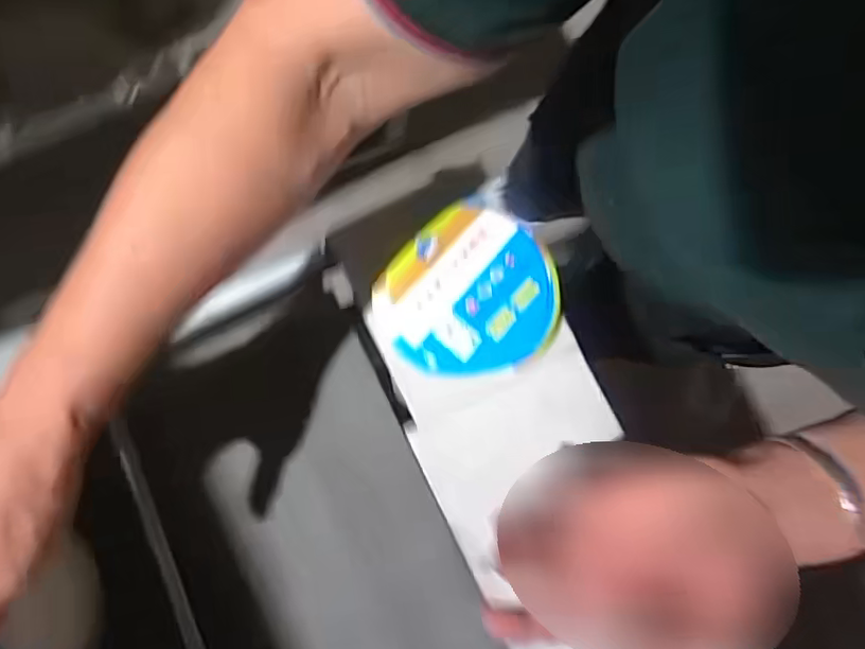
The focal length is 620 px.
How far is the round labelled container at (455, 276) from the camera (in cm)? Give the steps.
Opposite edges: (372, 286), (560, 287)
True size ≈ 13.6 cm
Size in the image = √((560 - 372)² + (287 - 286)²) = 188 px
Distance from the camera = focal length × true size / size in the image = 620 × 13.6 / 188 = 44.9 cm
